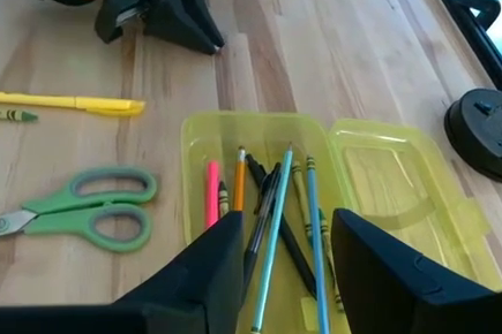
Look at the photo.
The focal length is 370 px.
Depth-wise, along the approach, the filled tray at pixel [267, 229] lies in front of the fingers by 18.8 centimetres.
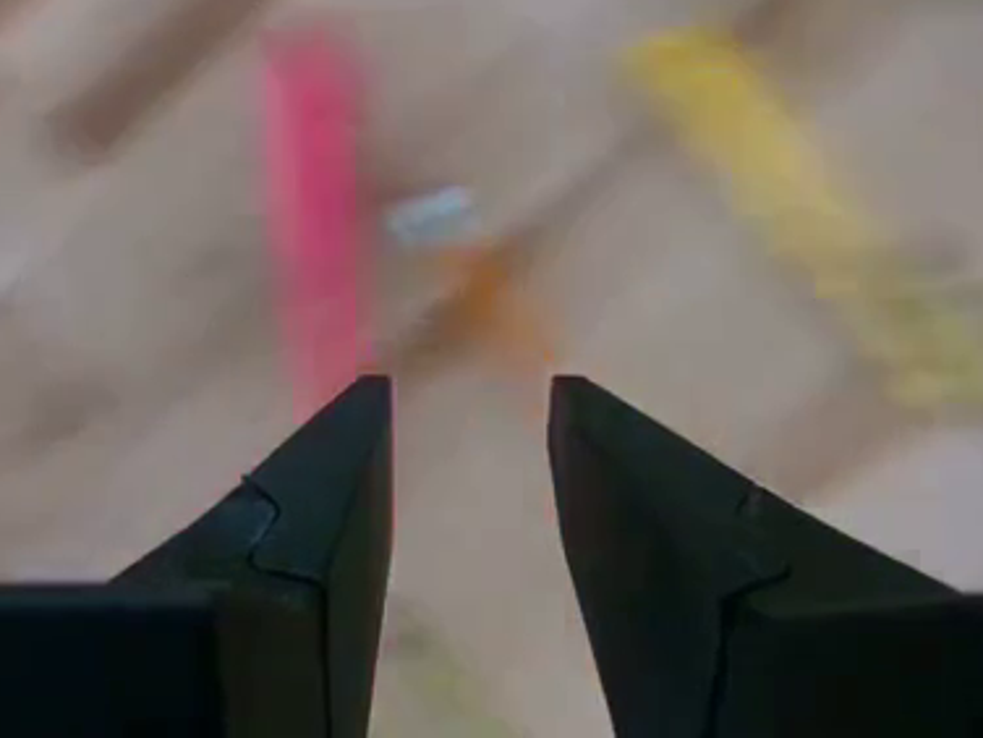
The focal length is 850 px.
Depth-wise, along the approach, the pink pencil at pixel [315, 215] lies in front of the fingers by 12.3 centimetres.
